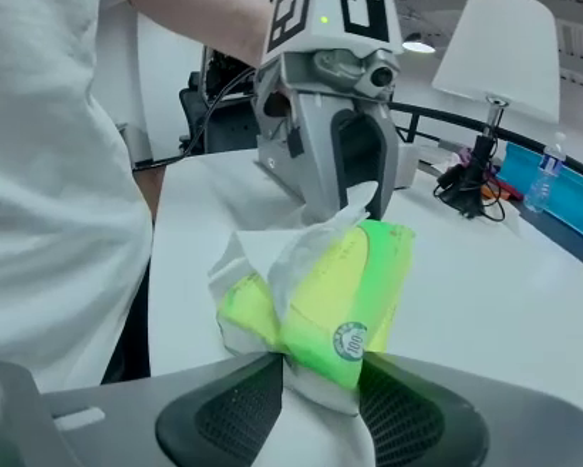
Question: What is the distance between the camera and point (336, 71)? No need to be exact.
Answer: ~128 millimetres

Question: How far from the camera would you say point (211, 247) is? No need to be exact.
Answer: ~230 millimetres

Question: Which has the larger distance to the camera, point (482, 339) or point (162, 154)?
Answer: point (162, 154)

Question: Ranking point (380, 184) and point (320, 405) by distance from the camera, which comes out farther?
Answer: point (380, 184)

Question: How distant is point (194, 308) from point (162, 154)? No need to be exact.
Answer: ~3810 millimetres

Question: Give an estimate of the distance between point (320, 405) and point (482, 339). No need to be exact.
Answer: ~142 millimetres

